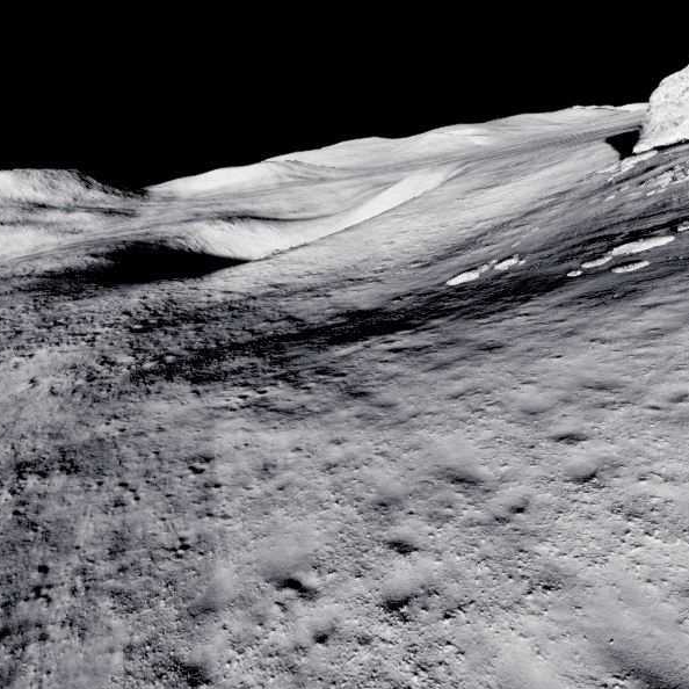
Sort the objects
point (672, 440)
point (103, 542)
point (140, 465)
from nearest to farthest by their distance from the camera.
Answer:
point (672, 440) < point (103, 542) < point (140, 465)

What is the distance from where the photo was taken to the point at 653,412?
7.54 meters

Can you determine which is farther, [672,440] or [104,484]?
[104,484]

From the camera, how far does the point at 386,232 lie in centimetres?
4821

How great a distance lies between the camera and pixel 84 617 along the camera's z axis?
832 cm

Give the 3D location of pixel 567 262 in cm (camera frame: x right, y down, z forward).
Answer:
(1081, -395, 1769)

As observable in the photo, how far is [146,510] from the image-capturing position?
36.3 feet

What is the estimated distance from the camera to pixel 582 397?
28.5ft

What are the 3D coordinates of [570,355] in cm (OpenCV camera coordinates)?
(635, 31, 1027)

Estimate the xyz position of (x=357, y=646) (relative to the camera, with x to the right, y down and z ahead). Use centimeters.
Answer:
(22, 485, 592)

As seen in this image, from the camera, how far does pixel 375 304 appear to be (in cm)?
2550

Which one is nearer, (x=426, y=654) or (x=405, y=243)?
(x=426, y=654)

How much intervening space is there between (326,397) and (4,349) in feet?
125

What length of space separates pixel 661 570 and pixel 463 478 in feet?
11.3

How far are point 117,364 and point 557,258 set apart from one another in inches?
1134

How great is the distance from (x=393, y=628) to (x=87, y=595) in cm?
754

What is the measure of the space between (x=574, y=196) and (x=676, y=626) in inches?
1336

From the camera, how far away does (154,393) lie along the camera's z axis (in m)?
20.1

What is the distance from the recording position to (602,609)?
5.17 metres

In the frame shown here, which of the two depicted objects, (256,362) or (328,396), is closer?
(328,396)

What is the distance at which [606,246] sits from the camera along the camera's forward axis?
1769 cm

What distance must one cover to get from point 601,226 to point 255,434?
866 inches

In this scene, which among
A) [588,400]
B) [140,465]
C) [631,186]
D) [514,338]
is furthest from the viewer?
[631,186]
